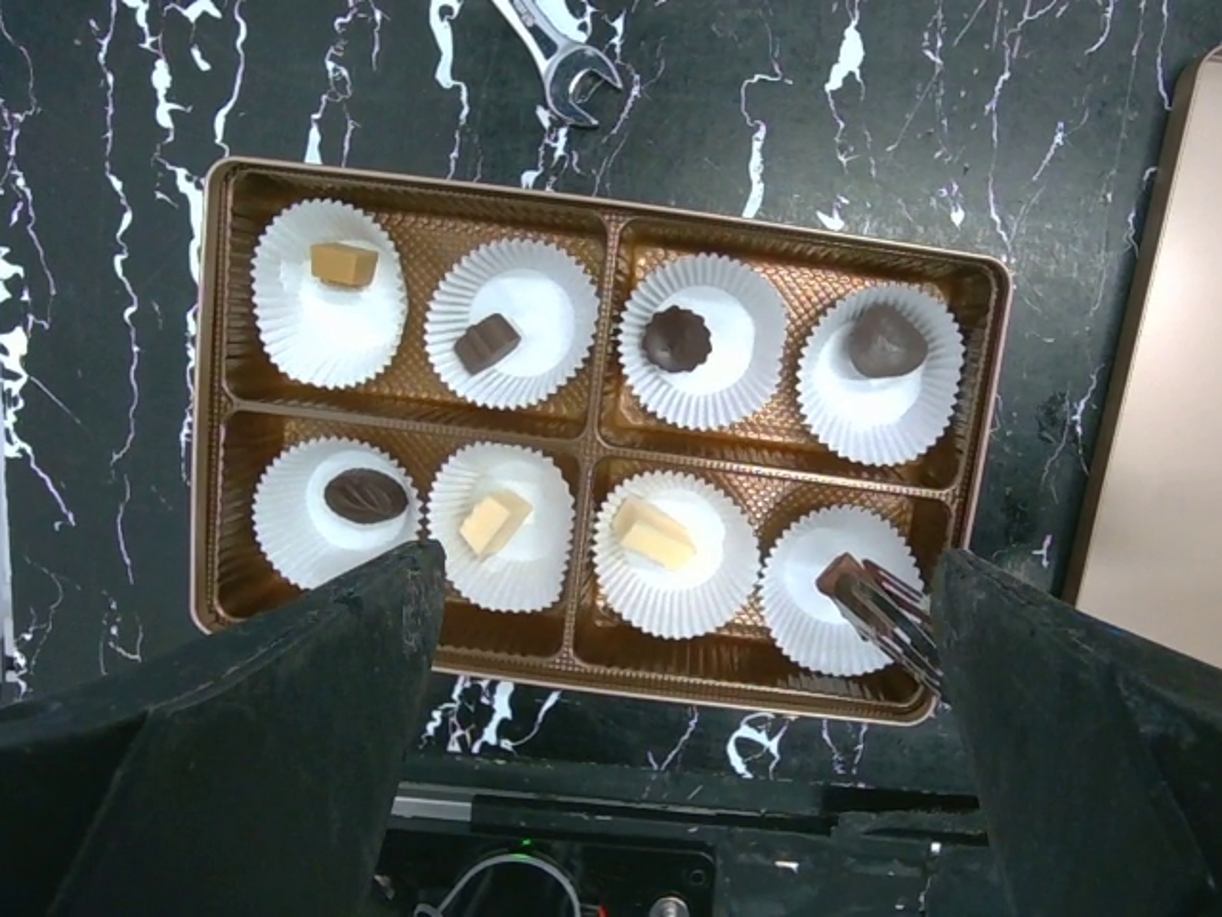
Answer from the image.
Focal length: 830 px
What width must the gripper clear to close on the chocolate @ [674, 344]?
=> roughly 2.9 cm
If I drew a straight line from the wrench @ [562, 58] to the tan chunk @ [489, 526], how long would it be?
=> roughly 20.9 cm
